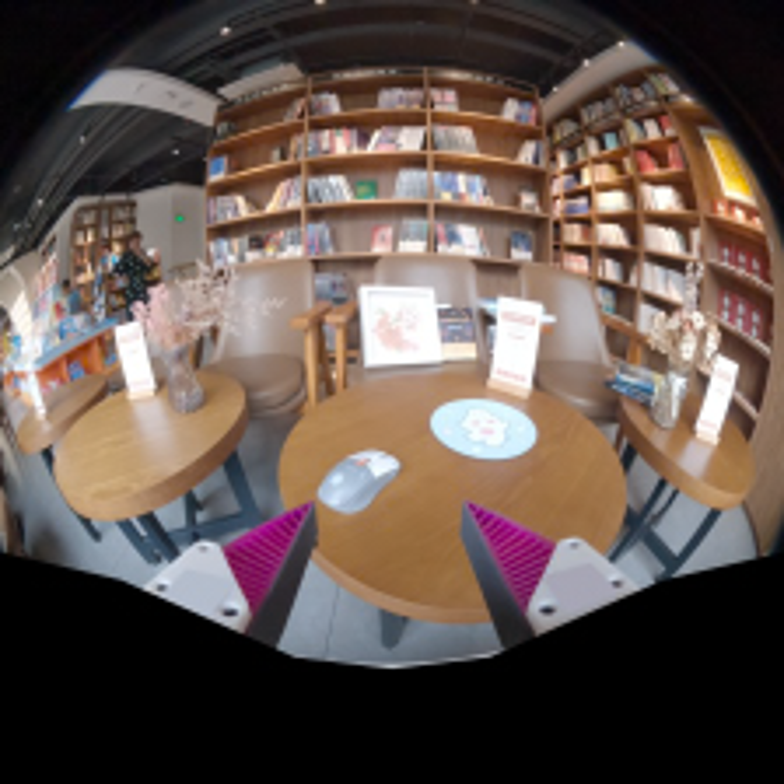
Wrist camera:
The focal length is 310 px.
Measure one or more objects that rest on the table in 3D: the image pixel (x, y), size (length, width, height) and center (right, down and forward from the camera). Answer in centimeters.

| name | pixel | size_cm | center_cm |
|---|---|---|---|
| gray computer mouse | [348, 488] | [10.8, 5.6, 3.7] | [-4.2, 11.8, 39.6] |

